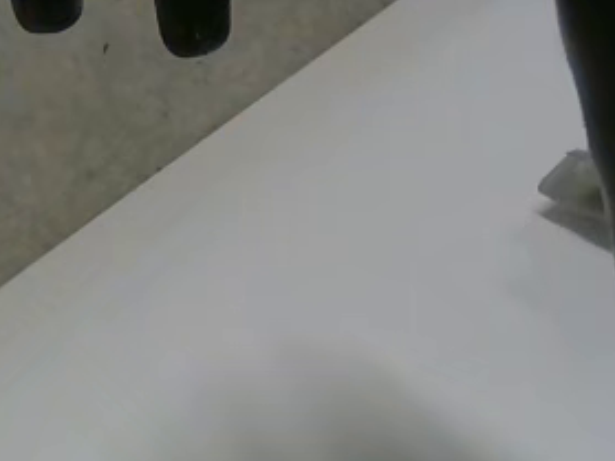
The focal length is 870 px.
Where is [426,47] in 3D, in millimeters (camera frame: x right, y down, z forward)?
(72, -112, 557)

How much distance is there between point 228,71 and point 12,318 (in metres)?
0.252

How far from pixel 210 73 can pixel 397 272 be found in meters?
0.376

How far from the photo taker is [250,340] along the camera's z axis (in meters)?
0.352

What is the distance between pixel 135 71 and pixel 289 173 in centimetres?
21.3

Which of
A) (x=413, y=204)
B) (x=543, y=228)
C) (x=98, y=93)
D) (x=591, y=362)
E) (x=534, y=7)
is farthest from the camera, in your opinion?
(x=98, y=93)

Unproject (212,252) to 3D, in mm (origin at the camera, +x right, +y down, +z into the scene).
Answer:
(-51, 12, 461)

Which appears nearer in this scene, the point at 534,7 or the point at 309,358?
the point at 309,358

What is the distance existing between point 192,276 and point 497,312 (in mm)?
205

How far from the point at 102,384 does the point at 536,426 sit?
0.746 feet

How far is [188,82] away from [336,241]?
1.045 feet

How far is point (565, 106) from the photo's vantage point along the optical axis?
1.260 feet

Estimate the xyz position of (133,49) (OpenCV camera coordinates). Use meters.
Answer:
(-0.131, -0.134, 0.649)

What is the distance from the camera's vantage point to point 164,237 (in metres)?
0.528

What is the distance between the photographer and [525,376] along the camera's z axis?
0.250m

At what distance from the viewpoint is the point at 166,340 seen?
39.7cm

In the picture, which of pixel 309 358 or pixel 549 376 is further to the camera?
pixel 309 358

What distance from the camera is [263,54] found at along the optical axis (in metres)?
0.681

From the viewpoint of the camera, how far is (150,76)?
658 mm

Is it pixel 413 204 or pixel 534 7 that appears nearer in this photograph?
pixel 413 204

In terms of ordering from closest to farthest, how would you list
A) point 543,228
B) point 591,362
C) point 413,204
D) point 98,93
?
point 591,362
point 543,228
point 413,204
point 98,93

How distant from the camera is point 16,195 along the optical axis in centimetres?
64.5

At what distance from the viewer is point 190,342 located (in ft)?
1.259
